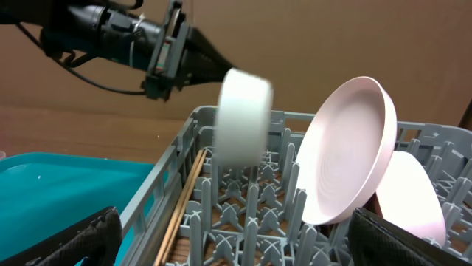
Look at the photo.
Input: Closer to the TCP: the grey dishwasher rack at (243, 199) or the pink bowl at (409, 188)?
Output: the pink bowl
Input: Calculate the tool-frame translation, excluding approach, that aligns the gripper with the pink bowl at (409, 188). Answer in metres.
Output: 0.161 meters right / 0.066 meters down
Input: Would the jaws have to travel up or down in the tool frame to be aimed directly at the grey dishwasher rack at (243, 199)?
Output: down
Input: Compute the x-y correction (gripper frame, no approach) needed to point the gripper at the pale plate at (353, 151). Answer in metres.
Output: 0.135 meters right / 0.061 meters down
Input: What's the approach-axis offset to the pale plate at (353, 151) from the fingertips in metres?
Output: ~0.167 meters
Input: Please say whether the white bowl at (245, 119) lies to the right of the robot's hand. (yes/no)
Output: yes
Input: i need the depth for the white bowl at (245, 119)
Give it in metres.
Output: ~0.240 meters
